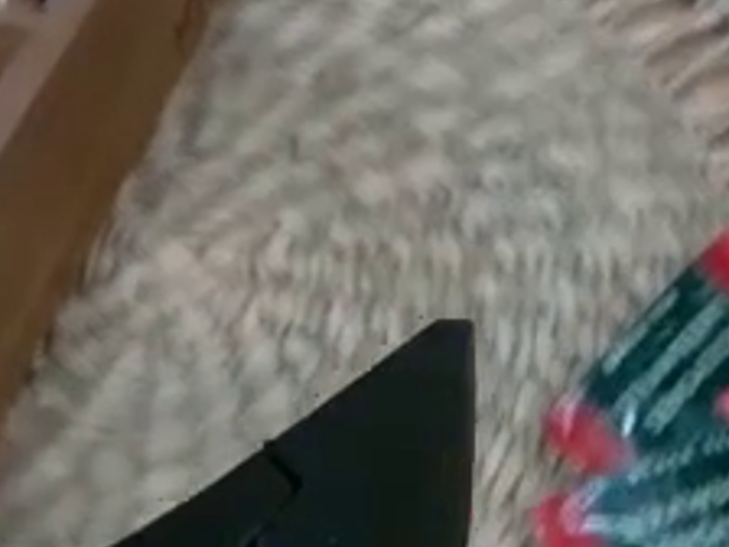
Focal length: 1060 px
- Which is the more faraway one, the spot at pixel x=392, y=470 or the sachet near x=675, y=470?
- The sachet near x=675, y=470, it's more distant.
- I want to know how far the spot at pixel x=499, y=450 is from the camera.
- It's about 21.9 centimeters away.
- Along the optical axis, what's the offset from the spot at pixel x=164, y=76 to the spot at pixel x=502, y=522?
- Estimated -5.0 centimeters.
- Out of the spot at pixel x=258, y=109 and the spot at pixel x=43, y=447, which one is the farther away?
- The spot at pixel x=258, y=109.
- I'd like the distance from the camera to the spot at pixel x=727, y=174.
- Its depth is about 25.3 centimeters.
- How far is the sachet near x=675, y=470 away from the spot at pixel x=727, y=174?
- Straight line: 8.3 centimeters.
